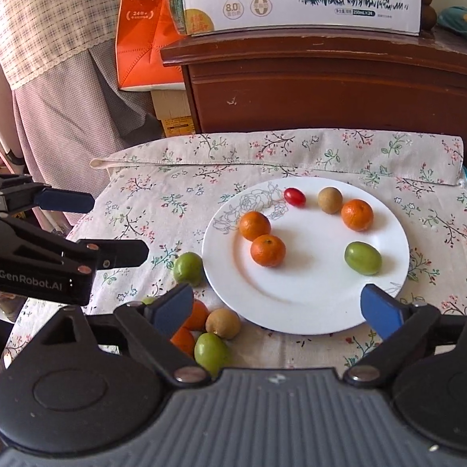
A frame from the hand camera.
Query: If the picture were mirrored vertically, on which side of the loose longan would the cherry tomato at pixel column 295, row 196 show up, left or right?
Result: right
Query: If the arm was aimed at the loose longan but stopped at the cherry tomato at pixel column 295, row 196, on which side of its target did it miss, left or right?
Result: right
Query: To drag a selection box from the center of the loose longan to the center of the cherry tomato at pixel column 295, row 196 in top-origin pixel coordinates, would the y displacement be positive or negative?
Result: negative
